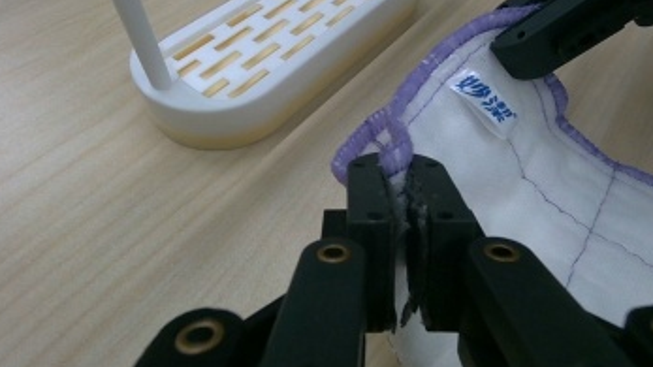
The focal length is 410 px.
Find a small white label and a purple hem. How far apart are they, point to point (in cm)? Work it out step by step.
Small white label: pixel (477, 91), depth: about 13.2 cm
Purple hem: pixel (382, 121), depth: about 11.9 cm
Offset across the image: about 3.3 cm
Depth offset = 13.2 - 11.9 = 1.3 cm
Total distance = sqrt(offset across the image^2 + depth offset^2) = sqrt(3.3^2 + 1.3^2) = 3.5 cm
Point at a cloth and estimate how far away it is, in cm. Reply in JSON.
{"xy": [635, 247], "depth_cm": 14.8}
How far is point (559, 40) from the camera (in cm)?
13.9
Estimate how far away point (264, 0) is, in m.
0.21
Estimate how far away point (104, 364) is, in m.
0.12
